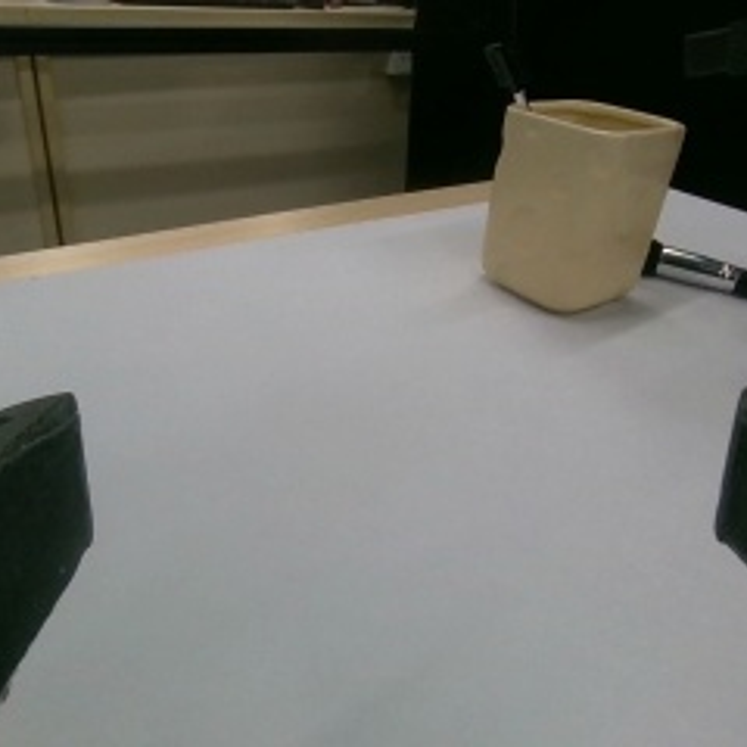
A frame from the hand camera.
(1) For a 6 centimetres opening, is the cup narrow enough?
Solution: No
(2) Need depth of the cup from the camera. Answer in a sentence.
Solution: The depth of the cup is 35.6 centimetres.
